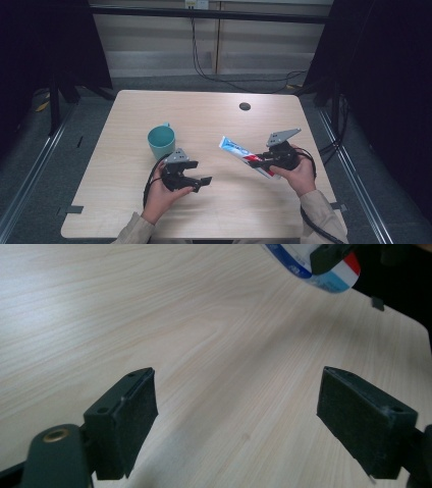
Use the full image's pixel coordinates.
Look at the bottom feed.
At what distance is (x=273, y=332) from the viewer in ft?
0.81

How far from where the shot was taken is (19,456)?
0.12 m

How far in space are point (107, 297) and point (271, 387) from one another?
17.9cm

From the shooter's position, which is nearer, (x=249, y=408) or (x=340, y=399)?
(x=340, y=399)

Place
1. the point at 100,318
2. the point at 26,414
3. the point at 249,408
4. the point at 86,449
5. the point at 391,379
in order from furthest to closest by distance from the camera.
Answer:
the point at 391,379, the point at 100,318, the point at 249,408, the point at 26,414, the point at 86,449

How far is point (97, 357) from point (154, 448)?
0.278ft

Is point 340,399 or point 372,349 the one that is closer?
point 340,399

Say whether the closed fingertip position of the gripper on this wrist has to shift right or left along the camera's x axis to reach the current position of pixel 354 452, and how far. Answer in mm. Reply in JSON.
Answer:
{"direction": "right", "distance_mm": 37}

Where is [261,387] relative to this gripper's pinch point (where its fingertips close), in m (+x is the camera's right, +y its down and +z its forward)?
(0.029, 0.011, 0.075)

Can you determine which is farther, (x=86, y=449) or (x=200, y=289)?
(x=200, y=289)

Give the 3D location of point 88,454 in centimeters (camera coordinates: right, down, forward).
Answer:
(-3.6, 2.4, 6.1)

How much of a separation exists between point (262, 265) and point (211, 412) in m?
0.30

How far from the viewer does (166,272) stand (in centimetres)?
27.8

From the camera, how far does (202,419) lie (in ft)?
0.51

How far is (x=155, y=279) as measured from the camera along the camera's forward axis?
26.1 cm

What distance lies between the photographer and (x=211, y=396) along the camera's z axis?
170 millimetres

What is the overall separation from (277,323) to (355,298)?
21.8 cm

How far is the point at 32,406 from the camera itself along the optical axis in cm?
13.3

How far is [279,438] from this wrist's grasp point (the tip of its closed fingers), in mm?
75

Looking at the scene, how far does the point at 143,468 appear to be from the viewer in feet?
0.42

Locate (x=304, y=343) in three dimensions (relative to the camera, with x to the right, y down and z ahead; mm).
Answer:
(101, -26, 250)

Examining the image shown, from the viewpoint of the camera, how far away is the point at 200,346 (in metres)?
0.20

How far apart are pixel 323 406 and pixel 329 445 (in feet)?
0.32

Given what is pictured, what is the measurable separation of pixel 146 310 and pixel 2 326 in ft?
0.36

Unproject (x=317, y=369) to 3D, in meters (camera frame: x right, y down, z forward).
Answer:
(0.103, 0.003, 0.224)

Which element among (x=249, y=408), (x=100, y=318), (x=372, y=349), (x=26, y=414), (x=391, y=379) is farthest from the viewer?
(x=372, y=349)

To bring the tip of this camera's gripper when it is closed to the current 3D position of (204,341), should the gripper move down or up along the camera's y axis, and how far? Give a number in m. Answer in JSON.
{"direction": "up", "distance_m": 0.031}
